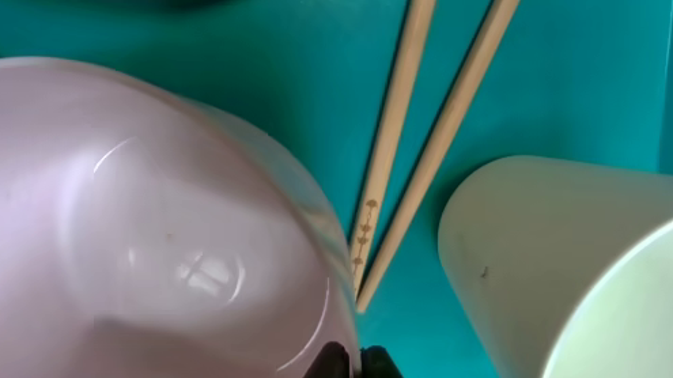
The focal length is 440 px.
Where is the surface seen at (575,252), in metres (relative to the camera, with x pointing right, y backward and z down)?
(0.049, -0.087, 0.013)

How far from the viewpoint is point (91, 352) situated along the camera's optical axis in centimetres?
12.8

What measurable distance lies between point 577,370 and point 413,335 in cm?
6.3

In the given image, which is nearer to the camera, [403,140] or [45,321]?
[45,321]

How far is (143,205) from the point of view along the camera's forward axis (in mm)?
130

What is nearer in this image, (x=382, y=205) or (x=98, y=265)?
(x=98, y=265)

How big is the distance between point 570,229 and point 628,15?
10.3 cm

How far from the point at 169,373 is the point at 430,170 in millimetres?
105

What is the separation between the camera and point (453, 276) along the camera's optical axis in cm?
14.3

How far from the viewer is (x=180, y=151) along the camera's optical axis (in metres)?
0.125

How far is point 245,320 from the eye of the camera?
14.0 cm

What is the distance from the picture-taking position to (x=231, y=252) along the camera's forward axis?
0.453ft

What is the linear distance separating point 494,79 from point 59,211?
0.139 meters

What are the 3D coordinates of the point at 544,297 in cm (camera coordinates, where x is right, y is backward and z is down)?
(4.3, -8.8, 2.2)

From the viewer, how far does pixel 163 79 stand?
0.137 meters

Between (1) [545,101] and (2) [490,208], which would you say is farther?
(1) [545,101]

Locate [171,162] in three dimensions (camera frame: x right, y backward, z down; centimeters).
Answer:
(-4.6, -12.6, -0.7)

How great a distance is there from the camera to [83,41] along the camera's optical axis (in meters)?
0.132

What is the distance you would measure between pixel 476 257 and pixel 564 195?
0.029m

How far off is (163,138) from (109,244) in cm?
3.7

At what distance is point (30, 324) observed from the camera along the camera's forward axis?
11.9cm
